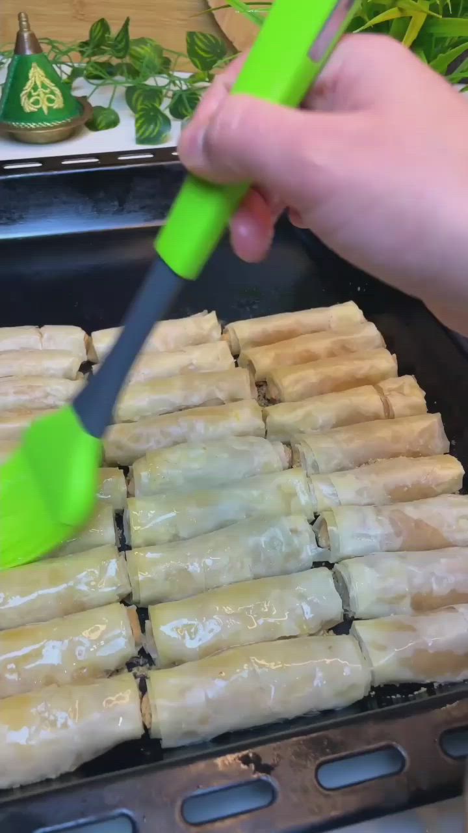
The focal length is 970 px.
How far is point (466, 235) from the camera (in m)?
0.279
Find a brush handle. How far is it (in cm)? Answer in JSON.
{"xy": [127, 348], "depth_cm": 35.4}
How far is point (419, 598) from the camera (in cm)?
42.1
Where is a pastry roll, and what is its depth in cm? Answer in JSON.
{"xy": [253, 687], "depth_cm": 38.0}
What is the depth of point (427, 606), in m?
0.422
